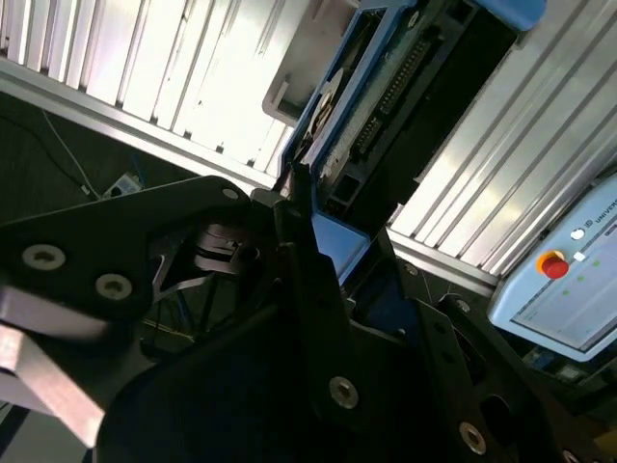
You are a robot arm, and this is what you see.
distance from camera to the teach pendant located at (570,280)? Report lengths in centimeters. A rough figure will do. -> 53 centimeters.
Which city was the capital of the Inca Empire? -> The capital of the Inca Empire was Cusco.
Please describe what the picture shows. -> The picture shows a black robotic gripper in front of a blue-framed device containing electronic components, set on a grooved metal surface, with a control panel bearing a red button at the right.
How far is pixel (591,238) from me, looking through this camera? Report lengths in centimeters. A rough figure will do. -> 49 centimeters.
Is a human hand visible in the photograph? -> No, a human hand is not visible in the photograph.
